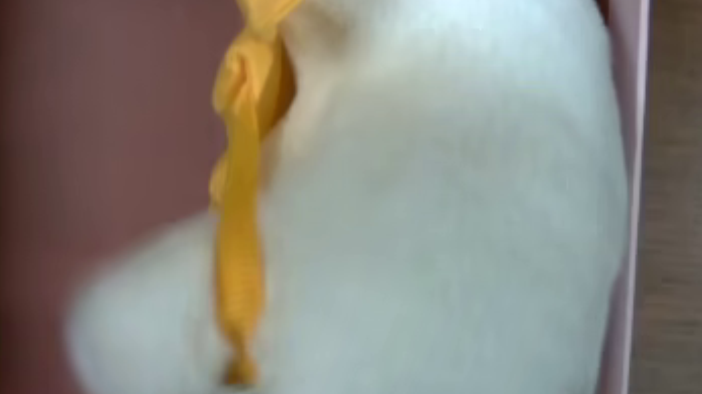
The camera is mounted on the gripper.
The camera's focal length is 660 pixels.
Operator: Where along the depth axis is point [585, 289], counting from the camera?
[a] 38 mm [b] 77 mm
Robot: b
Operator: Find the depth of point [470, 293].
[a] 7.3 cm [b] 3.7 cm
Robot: a
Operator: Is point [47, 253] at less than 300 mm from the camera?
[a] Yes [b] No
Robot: a
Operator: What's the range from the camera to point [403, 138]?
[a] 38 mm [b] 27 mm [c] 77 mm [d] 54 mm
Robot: c
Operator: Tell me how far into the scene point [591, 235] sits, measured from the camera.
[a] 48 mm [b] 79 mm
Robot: b
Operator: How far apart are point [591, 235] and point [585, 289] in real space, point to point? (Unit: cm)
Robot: 0.7 cm.
